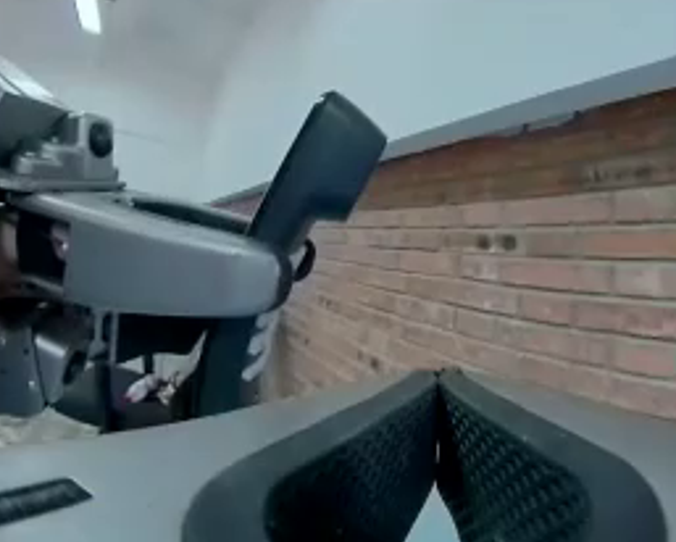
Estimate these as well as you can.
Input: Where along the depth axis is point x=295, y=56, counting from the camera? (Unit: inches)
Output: 68.2 in
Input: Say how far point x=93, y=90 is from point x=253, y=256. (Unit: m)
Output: 5.426 m
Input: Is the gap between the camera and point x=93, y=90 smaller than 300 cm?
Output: No
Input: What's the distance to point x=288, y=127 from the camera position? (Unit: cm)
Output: 165.4 cm
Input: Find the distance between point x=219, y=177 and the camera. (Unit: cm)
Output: 317.7 cm
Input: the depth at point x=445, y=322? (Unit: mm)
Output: 889 mm
